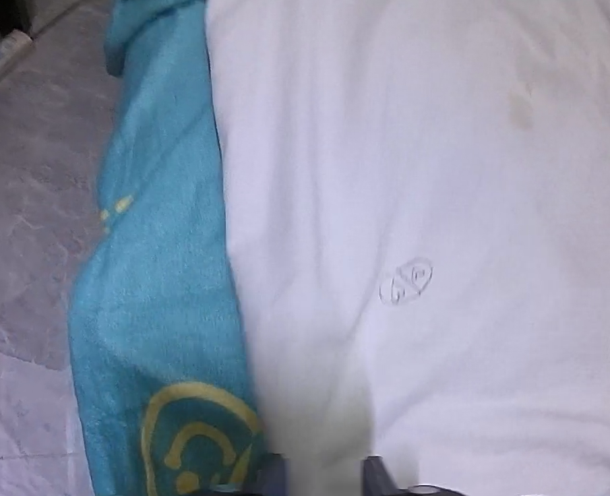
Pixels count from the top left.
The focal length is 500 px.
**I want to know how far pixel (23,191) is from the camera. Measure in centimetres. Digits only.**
68.9

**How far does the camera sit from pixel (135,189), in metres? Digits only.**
0.312

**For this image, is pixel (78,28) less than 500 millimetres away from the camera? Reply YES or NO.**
NO.

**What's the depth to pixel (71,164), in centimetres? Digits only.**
71.9

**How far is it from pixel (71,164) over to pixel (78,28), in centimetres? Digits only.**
30.2

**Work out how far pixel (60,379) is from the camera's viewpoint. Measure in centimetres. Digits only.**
61.6

